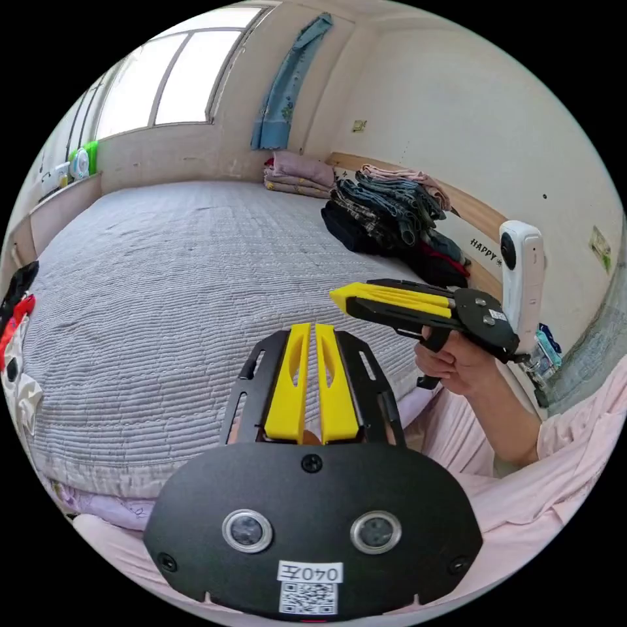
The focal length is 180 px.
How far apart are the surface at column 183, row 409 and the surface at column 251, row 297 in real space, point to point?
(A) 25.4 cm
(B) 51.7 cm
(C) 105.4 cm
(A)

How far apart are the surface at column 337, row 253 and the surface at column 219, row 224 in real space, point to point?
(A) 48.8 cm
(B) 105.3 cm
(A)

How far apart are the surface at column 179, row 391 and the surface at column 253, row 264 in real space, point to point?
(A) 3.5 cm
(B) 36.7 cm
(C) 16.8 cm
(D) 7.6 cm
(B)

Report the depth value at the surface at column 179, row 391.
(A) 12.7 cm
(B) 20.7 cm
(B)

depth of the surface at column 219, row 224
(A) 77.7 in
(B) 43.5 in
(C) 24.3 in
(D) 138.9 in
(C)

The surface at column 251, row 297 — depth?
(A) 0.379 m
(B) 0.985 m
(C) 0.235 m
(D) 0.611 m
(A)

